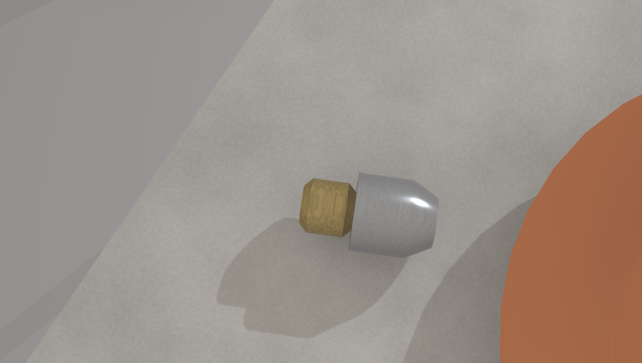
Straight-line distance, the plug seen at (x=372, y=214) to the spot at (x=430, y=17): 67 millimeters.
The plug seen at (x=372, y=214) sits 276 millimeters from the camera.
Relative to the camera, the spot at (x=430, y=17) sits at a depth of 309 millimeters.
